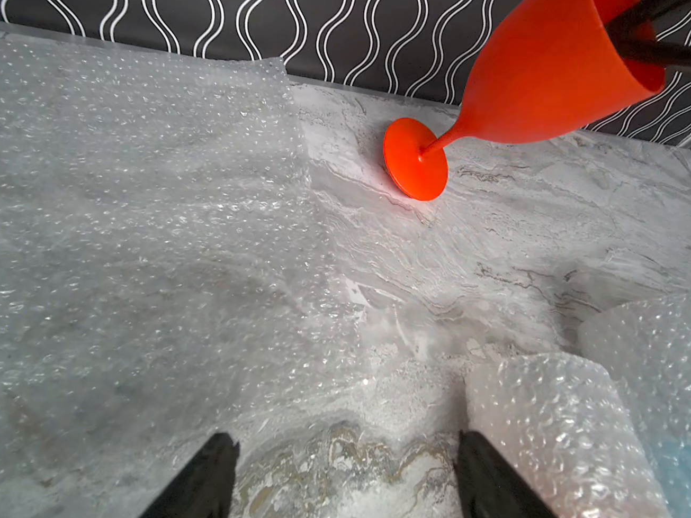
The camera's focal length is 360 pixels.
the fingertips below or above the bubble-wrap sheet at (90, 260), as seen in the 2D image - Below
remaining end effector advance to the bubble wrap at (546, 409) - 7 cm
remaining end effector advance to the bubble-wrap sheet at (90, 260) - 13 cm
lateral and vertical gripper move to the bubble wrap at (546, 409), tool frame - 10 cm right / 6 cm down
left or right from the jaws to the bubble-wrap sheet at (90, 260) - Left
